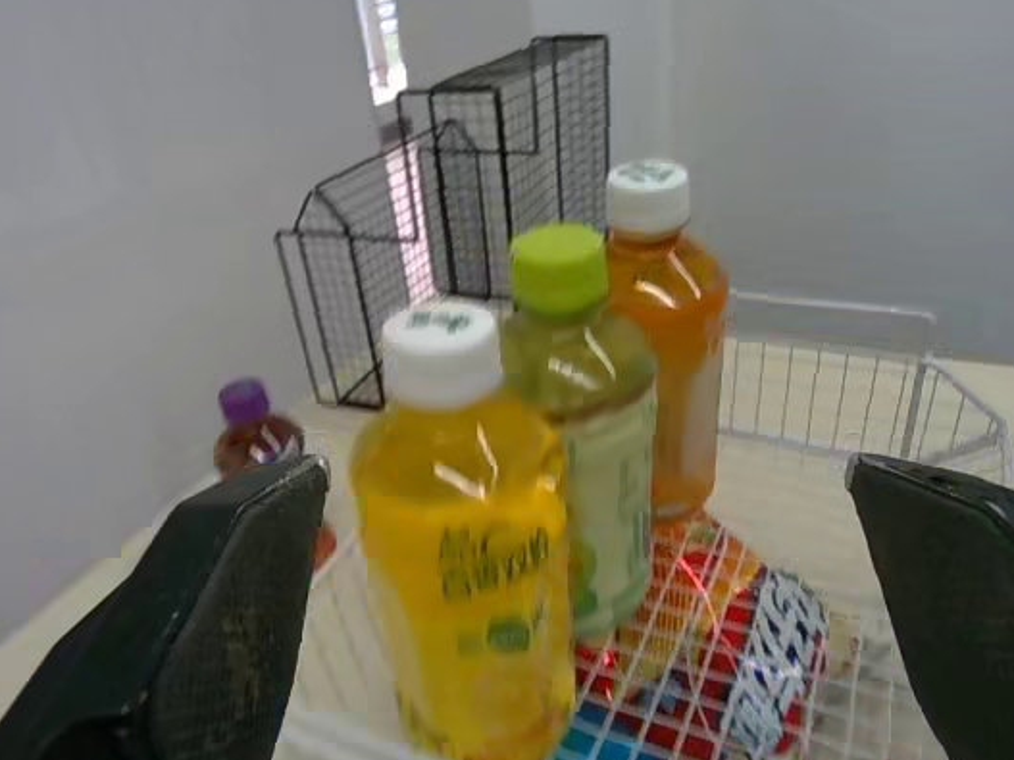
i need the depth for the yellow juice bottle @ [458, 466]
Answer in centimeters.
19.4 cm.
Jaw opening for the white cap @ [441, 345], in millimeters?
30 mm.
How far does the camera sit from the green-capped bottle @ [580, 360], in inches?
9.3 in.
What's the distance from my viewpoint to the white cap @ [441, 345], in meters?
0.188 m.
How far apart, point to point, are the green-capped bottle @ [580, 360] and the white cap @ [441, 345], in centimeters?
6.1 cm.
